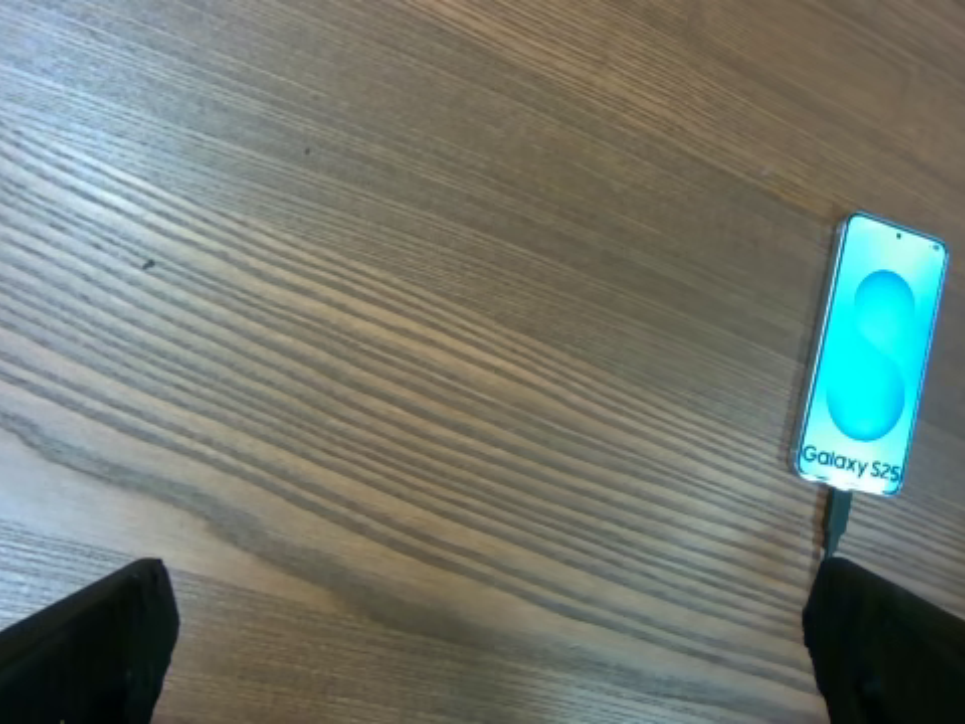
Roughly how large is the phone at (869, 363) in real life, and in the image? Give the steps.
Actual size ~ 14.6 cm
Edge pixels: (844, 487), (898, 225)
Apparent size = sqrt((898 - 844)**2 + (487 - 225)**2) = 268 px
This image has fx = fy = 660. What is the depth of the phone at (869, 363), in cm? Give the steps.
Distance = focal length * actual size / apparent size = 660 * 14.6 / 268 = 36.0 cm
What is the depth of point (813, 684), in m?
0.353
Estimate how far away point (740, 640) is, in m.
0.342
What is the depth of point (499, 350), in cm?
31.1
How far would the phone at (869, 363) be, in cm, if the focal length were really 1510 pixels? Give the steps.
Distance = focal length * actual size / apparent size = 1510 * 14.6 / 268 = 82.3 cm
